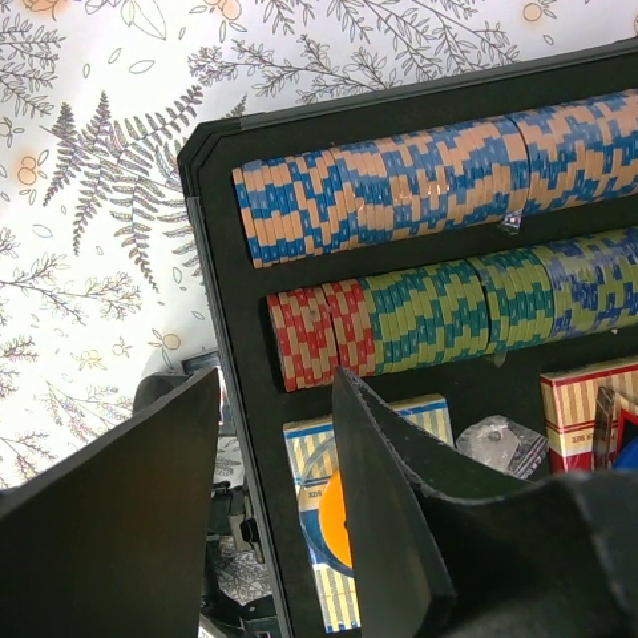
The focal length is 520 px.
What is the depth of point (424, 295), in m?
0.192
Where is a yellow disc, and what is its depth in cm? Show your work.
Location: (332, 515)
Edges: (327, 483), (337, 560)
Apparent span = sqrt((337 - 327)**2 + (560 - 483)**2) = 78 px
Real span ~ 3.0 cm
Distance from the camera = focal length * real span / apparent span = 520 * 3.0 / 78 = 20.0 cm
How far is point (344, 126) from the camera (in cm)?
19.8
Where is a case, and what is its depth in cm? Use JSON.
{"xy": [477, 388], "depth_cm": 21.0}
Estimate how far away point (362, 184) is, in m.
0.185
